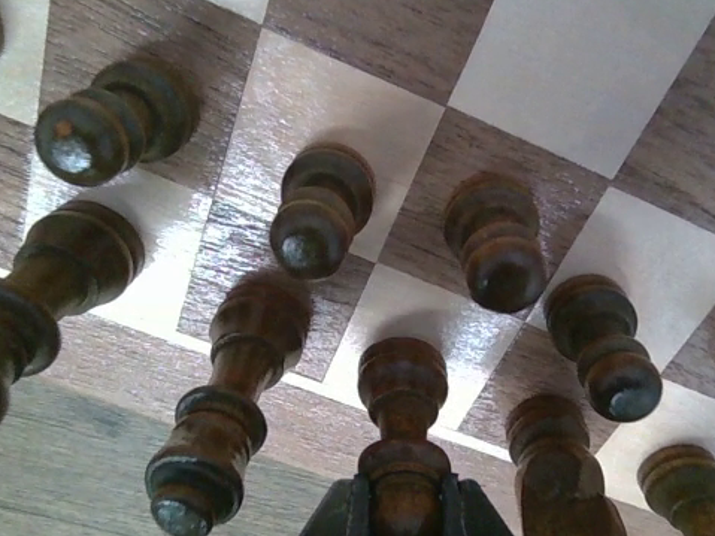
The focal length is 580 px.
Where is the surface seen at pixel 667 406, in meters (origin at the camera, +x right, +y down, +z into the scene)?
(0.064, 0.029, 0.115)

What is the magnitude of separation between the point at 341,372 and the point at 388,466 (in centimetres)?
3.3

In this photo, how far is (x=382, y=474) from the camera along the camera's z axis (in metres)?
0.087

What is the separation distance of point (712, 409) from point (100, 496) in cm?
16.7

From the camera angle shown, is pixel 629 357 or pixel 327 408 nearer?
pixel 629 357

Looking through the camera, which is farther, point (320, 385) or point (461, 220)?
point (320, 385)

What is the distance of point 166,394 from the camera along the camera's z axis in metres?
0.124

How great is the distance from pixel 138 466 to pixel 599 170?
0.480 feet

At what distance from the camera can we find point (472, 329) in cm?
11.1

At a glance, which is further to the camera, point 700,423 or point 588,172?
point 700,423

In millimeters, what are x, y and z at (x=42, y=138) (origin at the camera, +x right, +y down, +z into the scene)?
(-38, -16, 74)

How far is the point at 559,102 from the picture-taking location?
0.091 meters

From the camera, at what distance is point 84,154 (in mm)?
74

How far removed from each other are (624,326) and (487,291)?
3.3 centimetres

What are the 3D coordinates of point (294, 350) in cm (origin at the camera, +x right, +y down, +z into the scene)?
(-1.1, 1.5, 10.5)

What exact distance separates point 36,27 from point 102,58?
0.010m

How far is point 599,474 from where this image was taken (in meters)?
0.100

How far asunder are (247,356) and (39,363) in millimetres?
30

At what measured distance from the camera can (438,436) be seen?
123 mm

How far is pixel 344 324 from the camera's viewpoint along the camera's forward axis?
0.113 meters

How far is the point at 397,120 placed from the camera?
9.5 centimetres
